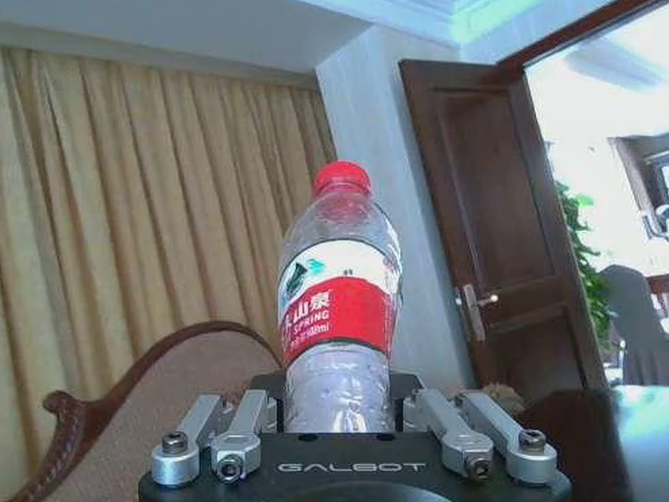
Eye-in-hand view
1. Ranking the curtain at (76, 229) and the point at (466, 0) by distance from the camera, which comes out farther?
the point at (466, 0)
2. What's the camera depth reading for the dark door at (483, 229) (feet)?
7.9 ft
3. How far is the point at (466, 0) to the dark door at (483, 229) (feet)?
4.5 ft
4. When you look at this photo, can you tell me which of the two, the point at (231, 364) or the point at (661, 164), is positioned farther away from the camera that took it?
the point at (661, 164)
